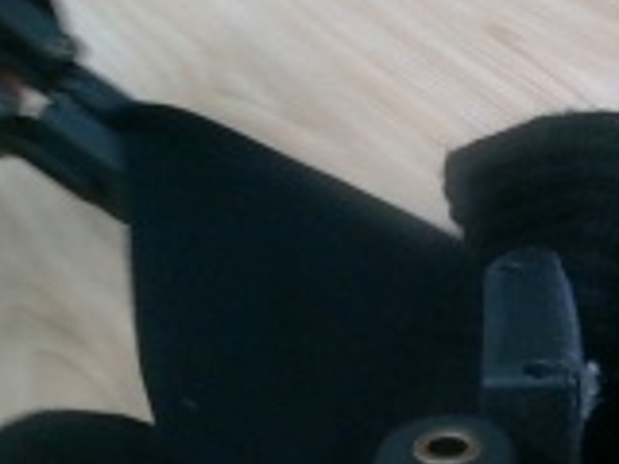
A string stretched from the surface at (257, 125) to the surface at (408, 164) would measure 0.078m.
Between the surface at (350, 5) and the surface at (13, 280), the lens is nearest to the surface at (13, 280).
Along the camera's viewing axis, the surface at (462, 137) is 0.328m out.
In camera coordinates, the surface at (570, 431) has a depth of 0.073m.
